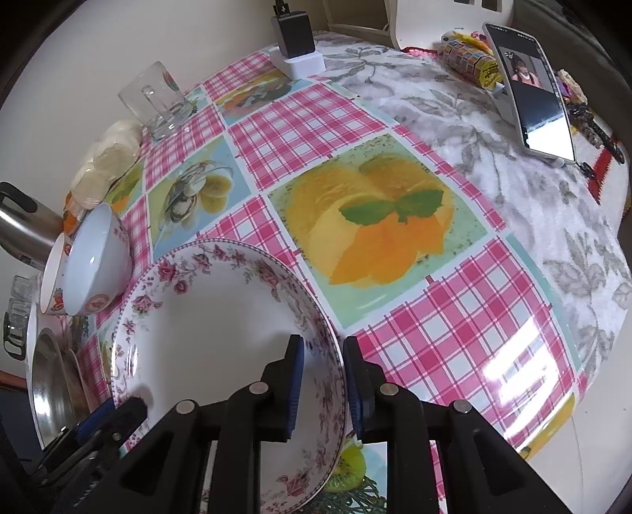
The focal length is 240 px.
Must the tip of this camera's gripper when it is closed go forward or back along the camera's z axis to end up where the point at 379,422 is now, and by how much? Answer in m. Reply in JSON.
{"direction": "back", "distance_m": 0.064}

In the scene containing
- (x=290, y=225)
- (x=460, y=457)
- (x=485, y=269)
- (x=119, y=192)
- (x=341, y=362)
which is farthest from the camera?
(x=119, y=192)

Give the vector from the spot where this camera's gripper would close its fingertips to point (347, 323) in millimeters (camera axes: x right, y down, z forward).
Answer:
(14, -12, 6)

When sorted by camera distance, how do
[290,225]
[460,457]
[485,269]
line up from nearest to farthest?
[460,457] < [485,269] < [290,225]

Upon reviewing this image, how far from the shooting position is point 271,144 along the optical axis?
7.66 inches

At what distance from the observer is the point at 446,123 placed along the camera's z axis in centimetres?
16.4

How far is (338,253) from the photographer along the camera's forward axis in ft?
0.487

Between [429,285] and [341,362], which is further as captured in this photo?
[429,285]

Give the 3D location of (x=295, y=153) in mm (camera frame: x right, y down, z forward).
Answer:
(-21, -105, 184)

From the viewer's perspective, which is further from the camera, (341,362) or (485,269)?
(485,269)

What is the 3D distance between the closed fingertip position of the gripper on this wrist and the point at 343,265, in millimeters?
49

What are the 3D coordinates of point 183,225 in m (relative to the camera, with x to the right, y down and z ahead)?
(-0.123, -0.047, 0.189)

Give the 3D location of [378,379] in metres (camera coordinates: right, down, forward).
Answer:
(0.022, 0.038, 0.084)

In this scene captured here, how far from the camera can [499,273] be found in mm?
121

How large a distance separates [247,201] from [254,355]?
0.378ft

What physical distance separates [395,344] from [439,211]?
90mm

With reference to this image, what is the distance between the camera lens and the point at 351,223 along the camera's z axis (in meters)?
0.153

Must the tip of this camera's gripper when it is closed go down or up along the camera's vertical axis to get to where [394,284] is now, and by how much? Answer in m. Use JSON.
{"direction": "up", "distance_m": 0.033}

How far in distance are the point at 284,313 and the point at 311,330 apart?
22 millimetres

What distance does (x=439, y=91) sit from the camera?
18.0 cm

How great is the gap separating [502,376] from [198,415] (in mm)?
149

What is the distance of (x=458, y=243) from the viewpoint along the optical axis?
5.24 inches

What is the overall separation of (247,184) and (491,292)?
195 mm

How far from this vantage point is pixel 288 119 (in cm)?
20.2

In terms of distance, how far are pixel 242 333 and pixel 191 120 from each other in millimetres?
321

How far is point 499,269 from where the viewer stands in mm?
121

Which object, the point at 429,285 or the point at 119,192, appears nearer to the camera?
the point at 429,285
